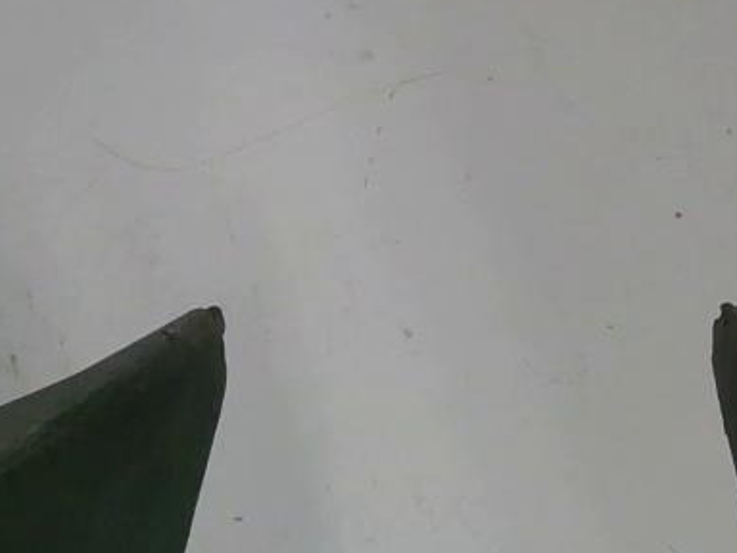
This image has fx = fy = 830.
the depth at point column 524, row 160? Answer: about 38.2cm
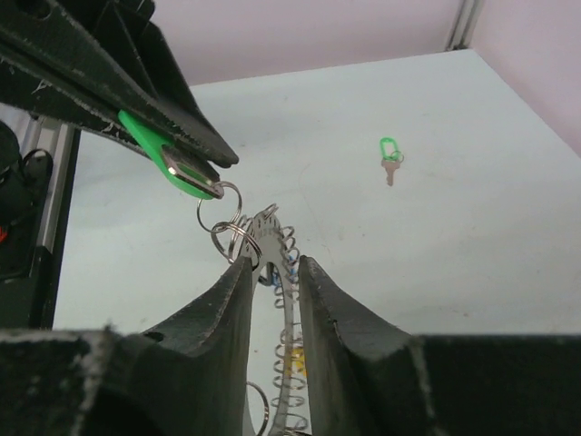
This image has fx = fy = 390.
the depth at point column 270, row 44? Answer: about 71.2cm
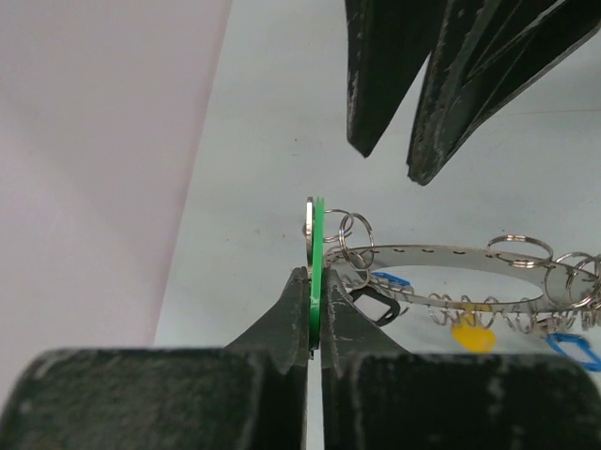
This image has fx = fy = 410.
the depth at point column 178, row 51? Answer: about 64.6cm
